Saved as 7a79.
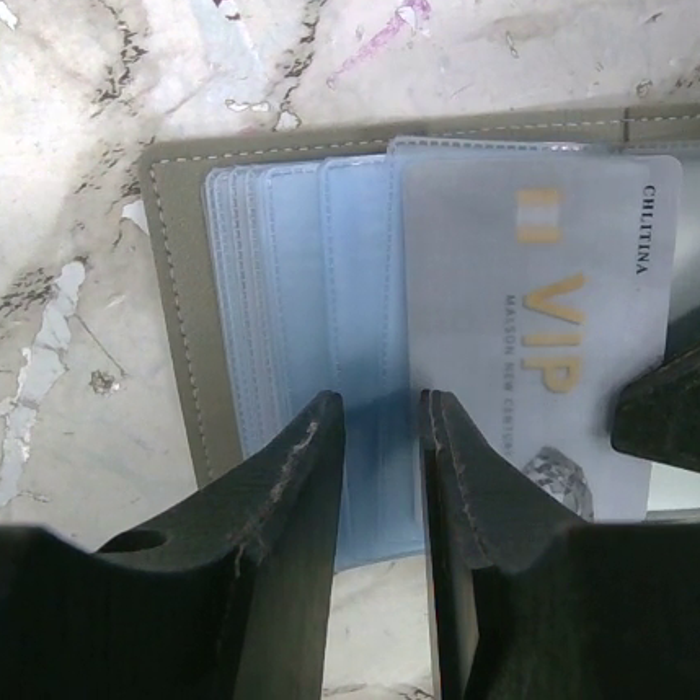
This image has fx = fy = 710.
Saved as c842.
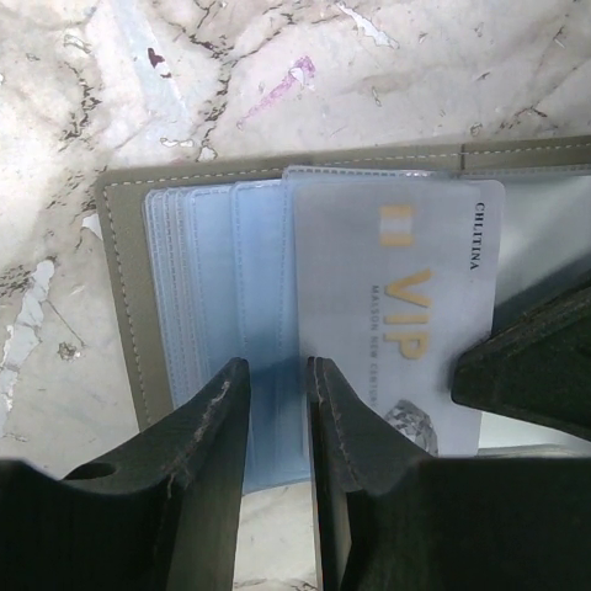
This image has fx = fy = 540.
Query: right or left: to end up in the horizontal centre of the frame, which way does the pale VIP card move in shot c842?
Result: left
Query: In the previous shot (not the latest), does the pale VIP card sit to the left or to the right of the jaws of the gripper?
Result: right
